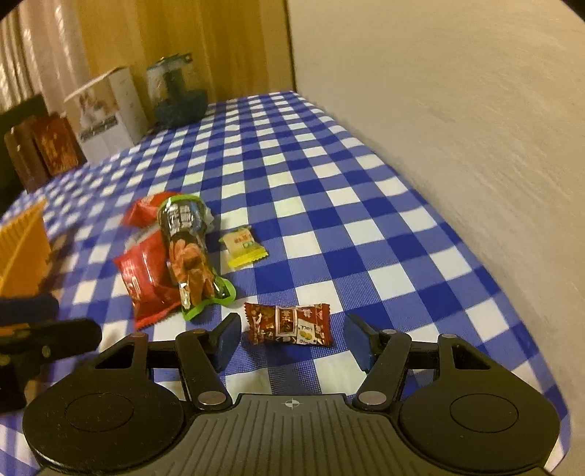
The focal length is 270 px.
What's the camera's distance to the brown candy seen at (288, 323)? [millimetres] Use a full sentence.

Seen from the camera, the brown candy seen at (288, 323) lies at a depth of 161 mm.

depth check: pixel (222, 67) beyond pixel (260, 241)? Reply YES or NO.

YES

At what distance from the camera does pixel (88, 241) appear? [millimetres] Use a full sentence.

From where the picture was taken, pixel (88, 241) is about 276 mm away.

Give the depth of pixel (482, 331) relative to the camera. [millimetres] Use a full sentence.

The camera is separated from pixel (482, 331) by 146 mm.

